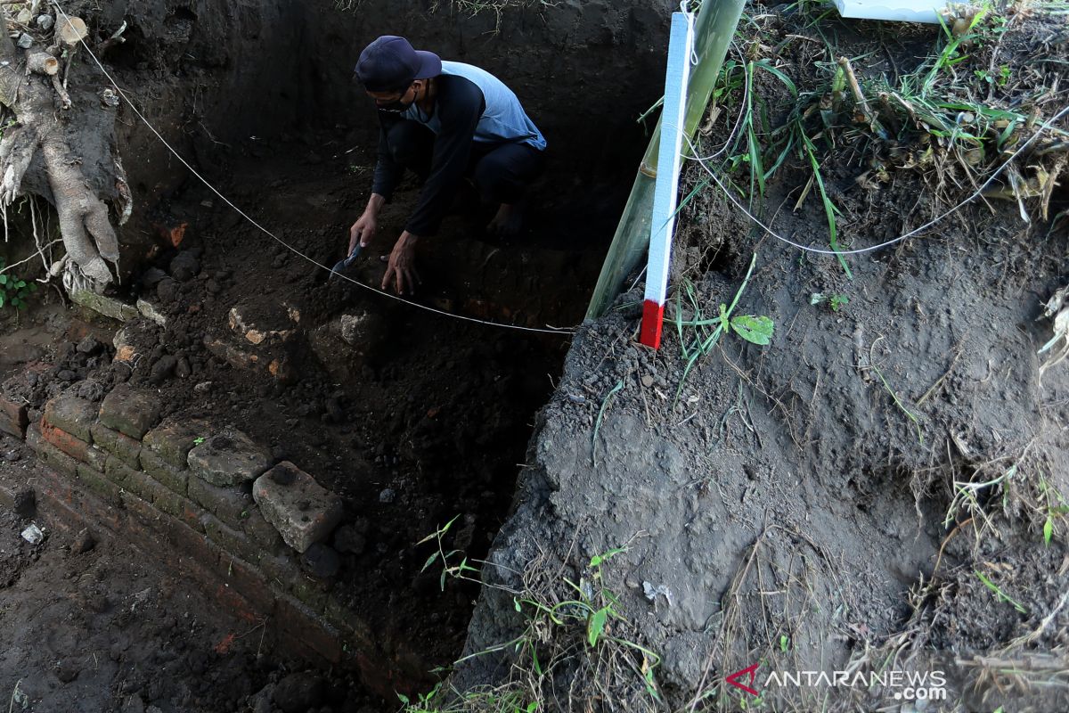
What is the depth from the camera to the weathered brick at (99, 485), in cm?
309.8
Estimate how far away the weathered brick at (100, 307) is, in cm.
343.2
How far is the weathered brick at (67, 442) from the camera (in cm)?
314.8
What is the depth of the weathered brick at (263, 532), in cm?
267.0
